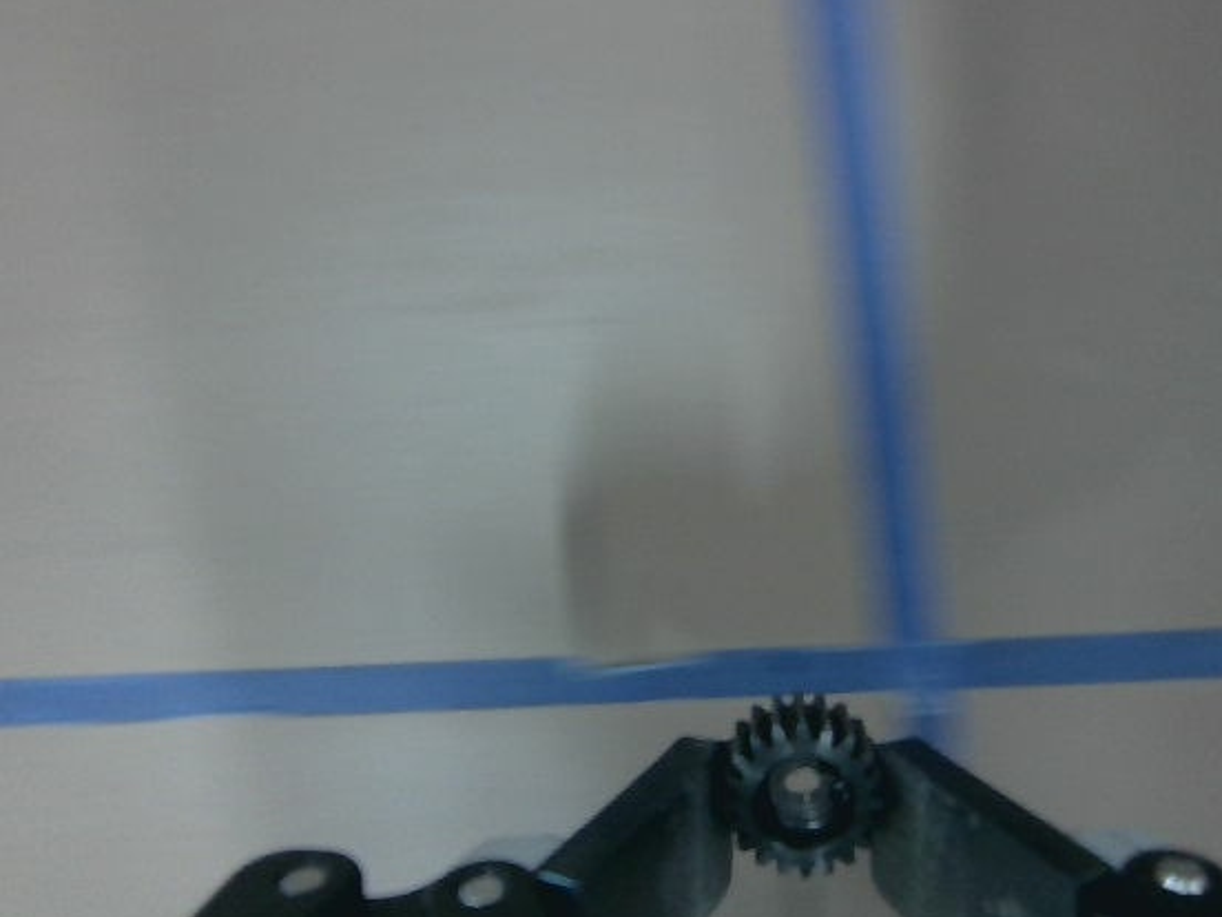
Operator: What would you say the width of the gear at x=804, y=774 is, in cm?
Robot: To fit around the gear at x=804, y=774, the fingers should spread 2 cm.
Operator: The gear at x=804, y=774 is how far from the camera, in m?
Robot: From the viewpoint of this photo, the gear at x=804, y=774 is 0.14 m away.
